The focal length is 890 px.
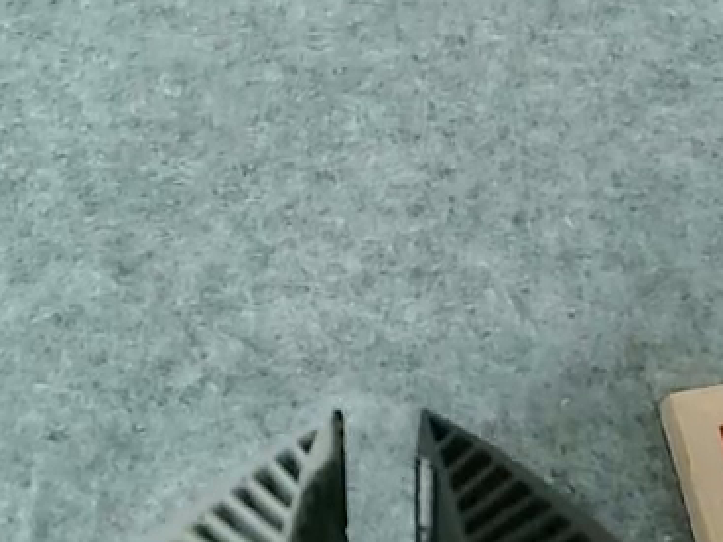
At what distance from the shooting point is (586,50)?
10.34 inches

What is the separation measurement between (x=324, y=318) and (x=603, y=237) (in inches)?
3.02

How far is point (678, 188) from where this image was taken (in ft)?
0.778

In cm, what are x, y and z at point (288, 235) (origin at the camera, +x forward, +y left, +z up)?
(24.0, 1.9, 0.9)

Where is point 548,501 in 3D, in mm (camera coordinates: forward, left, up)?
(103, -22, -27)

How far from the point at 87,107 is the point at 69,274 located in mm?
56

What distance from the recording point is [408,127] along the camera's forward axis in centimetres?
25.4

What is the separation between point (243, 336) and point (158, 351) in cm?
2.1

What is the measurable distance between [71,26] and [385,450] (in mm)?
166

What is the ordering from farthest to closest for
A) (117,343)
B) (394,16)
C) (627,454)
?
(394,16)
(117,343)
(627,454)

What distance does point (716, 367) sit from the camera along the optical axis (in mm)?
211

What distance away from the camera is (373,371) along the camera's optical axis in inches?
8.59

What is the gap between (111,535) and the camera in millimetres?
202

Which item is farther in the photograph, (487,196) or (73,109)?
(73,109)

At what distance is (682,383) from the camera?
0.210 m

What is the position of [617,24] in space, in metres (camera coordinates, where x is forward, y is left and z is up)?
(0.267, -0.078, 0.075)

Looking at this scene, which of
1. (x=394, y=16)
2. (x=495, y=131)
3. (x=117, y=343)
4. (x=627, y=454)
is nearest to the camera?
(x=627, y=454)

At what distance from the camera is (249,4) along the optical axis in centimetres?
28.1

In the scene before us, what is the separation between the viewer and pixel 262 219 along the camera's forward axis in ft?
0.798

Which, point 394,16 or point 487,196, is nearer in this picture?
point 487,196

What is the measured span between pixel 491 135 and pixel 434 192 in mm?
25

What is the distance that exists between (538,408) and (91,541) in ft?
0.347

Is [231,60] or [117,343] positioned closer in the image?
[117,343]
